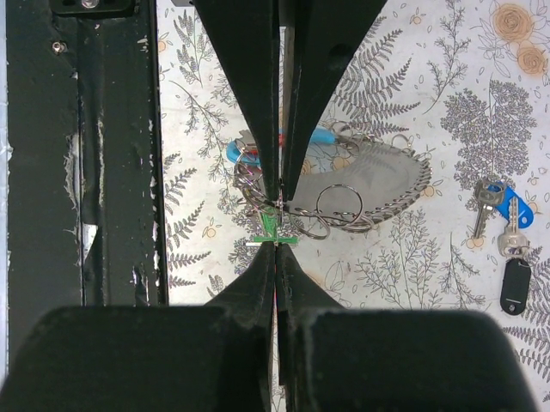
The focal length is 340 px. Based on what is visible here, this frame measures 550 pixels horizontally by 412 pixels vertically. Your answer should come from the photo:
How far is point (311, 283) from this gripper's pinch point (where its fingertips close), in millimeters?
53

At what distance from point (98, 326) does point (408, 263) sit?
28.6 cm

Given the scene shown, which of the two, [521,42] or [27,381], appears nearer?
[27,381]

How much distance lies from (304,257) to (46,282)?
209 millimetres

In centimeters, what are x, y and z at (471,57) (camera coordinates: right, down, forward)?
(17.9, -14.1, 30.9)

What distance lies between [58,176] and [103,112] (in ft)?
0.22

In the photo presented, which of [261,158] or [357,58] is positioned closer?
[261,158]

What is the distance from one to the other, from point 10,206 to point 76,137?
76 millimetres

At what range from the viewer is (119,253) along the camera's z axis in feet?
0.90

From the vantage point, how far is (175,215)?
11.08 inches

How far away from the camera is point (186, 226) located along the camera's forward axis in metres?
0.28

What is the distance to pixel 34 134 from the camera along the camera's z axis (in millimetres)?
280

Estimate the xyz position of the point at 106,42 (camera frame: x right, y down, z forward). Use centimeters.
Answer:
(-15.1, -14.8, 29.4)

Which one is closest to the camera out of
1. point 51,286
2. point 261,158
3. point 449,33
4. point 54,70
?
point 261,158

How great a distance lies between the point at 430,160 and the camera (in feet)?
0.97

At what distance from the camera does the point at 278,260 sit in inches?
4.73

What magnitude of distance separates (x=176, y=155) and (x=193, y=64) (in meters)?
0.08

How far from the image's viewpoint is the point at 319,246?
28.4 cm

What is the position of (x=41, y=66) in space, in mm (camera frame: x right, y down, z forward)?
(-204, -124, 287)

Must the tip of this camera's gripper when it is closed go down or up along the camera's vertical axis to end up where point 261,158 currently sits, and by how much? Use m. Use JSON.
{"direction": "up", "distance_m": 0.039}

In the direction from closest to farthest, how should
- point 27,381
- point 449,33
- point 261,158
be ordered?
point 27,381 < point 261,158 < point 449,33

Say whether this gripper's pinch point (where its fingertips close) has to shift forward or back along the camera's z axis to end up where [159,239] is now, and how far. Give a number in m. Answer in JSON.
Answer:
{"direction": "forward", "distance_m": 0.129}

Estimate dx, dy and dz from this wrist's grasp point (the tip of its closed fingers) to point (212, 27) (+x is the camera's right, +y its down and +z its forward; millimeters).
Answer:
(-17, -67, -61)

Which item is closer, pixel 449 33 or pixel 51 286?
pixel 51 286

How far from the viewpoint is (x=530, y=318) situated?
28.5 centimetres

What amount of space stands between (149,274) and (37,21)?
9.54 inches

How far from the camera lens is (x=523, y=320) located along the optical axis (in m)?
0.28
